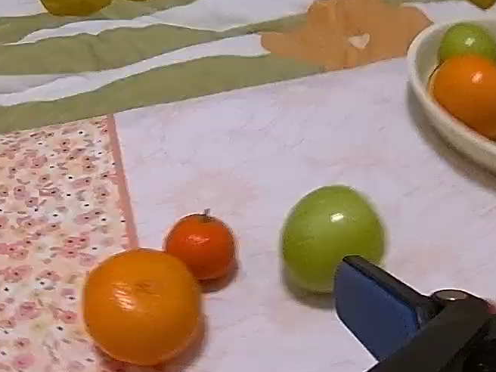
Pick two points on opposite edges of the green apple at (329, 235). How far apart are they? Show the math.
Physical size: about 5.2 cm
Edges: (284, 262), (374, 210)
Size in the image = sqrt((374 - 284)^2 + (262 - 210)^2) = 104 px
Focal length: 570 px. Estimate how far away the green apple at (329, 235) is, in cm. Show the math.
Distance from the camera = focal length * physical size / size in the image = 570 * 5.2 / 104 = 28.5 cm
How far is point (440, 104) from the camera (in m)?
0.343
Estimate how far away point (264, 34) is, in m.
0.839
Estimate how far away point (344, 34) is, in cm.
81.7
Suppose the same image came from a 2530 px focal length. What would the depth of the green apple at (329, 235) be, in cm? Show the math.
Distance from the camera = focal length * physical size / size in the image = 2530 * 5.2 / 104 = 126.5 cm
